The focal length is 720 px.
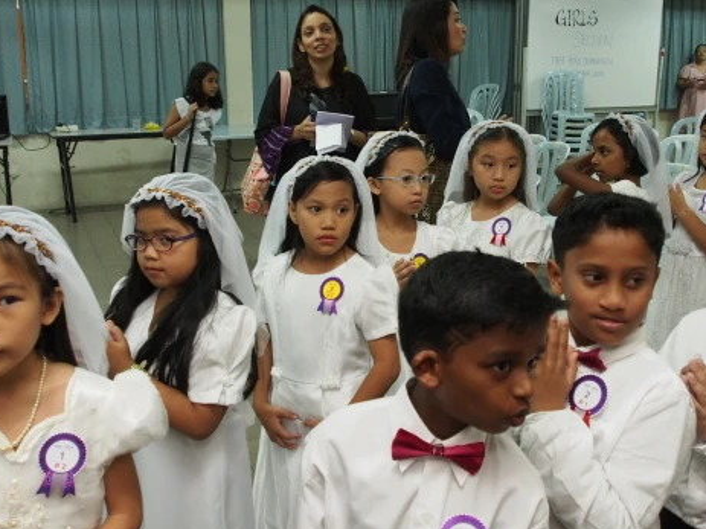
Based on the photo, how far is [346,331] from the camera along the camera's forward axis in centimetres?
167

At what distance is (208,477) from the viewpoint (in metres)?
1.48

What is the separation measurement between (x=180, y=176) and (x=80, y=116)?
5.71 metres

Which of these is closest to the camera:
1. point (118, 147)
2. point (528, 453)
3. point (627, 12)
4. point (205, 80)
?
point (528, 453)

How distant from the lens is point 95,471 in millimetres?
1126

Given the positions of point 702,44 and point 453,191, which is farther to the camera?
point 702,44

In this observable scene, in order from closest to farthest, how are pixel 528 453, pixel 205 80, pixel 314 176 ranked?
pixel 528 453
pixel 314 176
pixel 205 80

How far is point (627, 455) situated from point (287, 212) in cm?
106

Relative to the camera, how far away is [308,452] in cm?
98

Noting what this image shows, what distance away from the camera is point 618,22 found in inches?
337

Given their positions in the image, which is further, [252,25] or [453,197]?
[252,25]

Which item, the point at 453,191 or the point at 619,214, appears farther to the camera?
the point at 453,191

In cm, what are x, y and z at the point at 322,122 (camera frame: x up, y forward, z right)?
(49, 249, -10)

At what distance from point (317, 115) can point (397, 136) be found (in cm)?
49

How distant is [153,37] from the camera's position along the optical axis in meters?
6.77

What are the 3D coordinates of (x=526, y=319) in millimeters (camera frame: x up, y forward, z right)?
(-67, 879, 213)

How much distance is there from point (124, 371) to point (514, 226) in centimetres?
136

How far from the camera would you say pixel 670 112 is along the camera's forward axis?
31.3 ft

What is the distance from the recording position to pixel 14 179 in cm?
665

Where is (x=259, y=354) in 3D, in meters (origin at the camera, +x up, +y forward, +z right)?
(-0.20, 1.67, -0.21)

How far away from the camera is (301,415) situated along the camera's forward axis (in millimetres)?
1703

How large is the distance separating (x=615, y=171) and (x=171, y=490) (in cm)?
195

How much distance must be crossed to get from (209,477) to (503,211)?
1.27 metres
